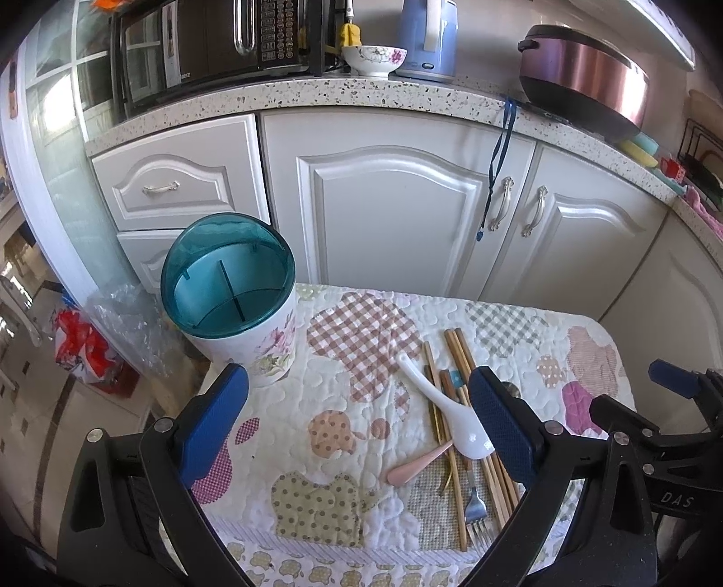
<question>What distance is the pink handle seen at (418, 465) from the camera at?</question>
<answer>21.9 centimeters</answer>
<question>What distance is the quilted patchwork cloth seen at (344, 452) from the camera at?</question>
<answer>23.0 centimeters</answer>
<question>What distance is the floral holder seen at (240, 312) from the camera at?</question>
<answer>22.9 centimeters</answer>
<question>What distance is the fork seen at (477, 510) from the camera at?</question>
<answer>18.3 centimeters</answer>
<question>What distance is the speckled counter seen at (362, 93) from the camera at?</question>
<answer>30.3 centimeters</answer>
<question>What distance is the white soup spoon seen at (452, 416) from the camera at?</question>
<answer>24.3 centimeters</answer>
